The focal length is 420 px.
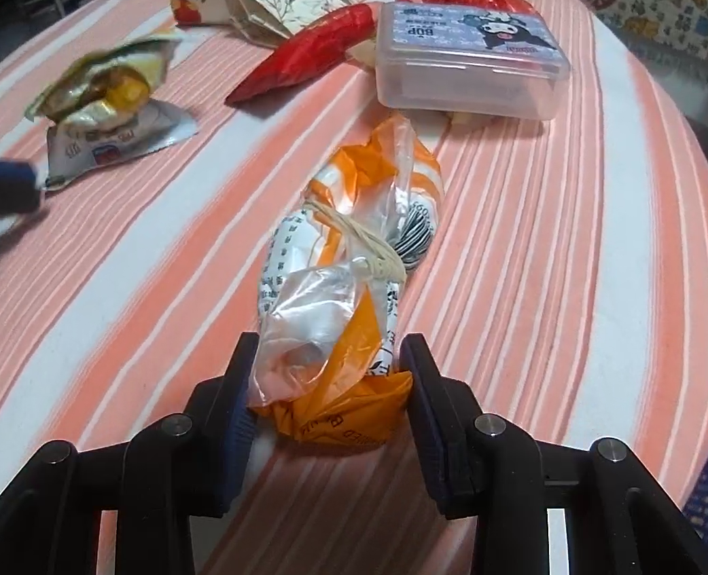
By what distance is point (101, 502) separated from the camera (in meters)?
0.063

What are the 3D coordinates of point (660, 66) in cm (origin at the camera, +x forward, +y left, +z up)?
(67.2, -72.2, 47.2)

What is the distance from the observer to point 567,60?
0.484 ft

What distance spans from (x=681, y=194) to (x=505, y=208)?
10.2cm

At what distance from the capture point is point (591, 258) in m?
0.146

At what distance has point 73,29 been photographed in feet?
1.033

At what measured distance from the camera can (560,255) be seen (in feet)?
0.485

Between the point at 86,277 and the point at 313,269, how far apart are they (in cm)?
11.4

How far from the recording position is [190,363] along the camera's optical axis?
0.136 metres

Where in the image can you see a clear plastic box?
(473, 64)

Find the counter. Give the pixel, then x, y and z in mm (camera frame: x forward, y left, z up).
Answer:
[571,210], at (157, -92, 30)

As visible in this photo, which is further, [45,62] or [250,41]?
[45,62]

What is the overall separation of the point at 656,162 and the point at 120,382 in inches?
10.25

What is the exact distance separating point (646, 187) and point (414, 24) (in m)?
0.133

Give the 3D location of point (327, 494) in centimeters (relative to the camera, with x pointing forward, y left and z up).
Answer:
(11.3, 0.7, -6.1)

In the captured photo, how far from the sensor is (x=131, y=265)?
6.15 inches

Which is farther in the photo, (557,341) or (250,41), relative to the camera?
(250,41)

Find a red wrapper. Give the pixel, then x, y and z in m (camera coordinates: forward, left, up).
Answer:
(313, 51), at (0.203, 0.021, 0.128)

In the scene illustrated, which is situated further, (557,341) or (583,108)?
(583,108)

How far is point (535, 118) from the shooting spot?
0.570ft
